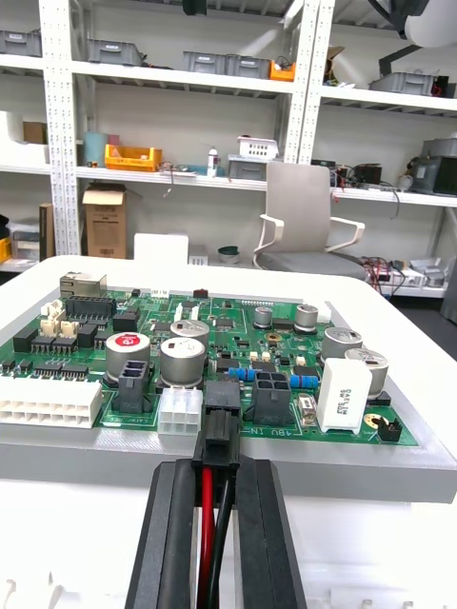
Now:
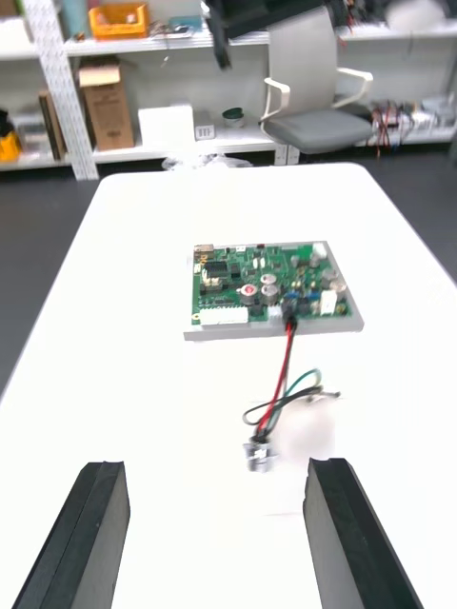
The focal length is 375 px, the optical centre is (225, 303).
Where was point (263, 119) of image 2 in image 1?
[256, 251]
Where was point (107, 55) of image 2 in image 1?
[115, 182]
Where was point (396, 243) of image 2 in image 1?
[423, 360]
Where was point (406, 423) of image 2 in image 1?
out of view
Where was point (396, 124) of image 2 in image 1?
[387, 276]
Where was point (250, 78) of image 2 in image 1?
[248, 222]
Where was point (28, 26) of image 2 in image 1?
[47, 150]
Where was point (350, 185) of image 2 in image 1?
[351, 295]
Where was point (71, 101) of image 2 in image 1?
[71, 217]
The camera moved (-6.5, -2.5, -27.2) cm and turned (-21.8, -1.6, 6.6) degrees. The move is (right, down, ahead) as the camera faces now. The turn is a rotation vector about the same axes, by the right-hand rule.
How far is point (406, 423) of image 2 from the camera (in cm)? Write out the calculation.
Same point in image 1: out of view, so can't triangulate
Estimated depth: about 47.3 cm
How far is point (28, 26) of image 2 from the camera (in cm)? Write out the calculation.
Same point in image 1: (47, 150)
Lens distortion: too large to triangulate
Estimated depth: about 212.5 cm
